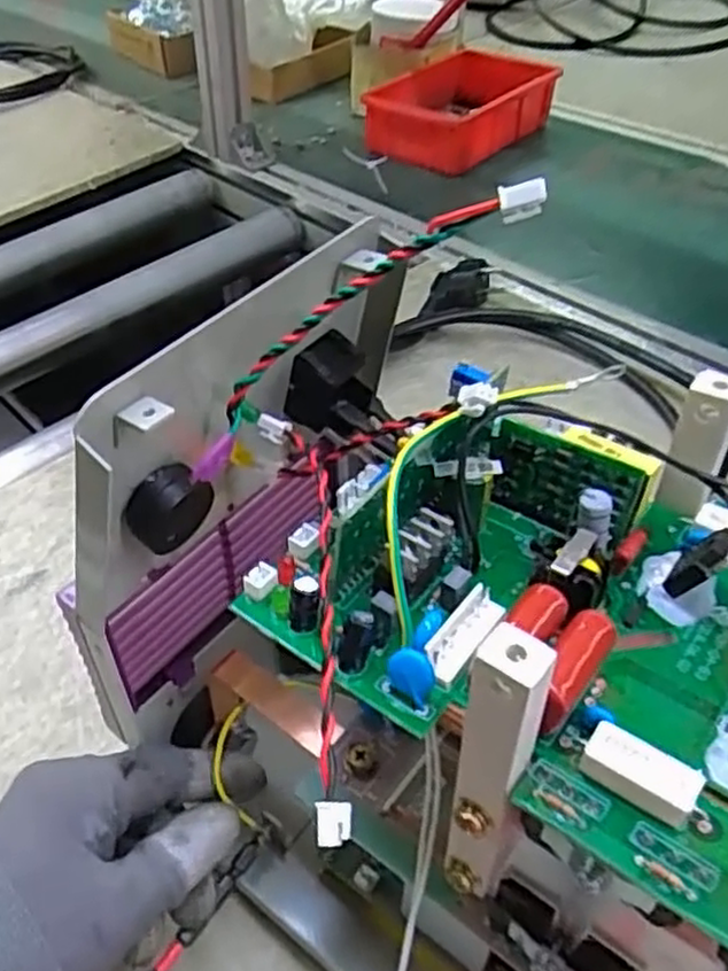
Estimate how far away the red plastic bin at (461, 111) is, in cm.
88.7
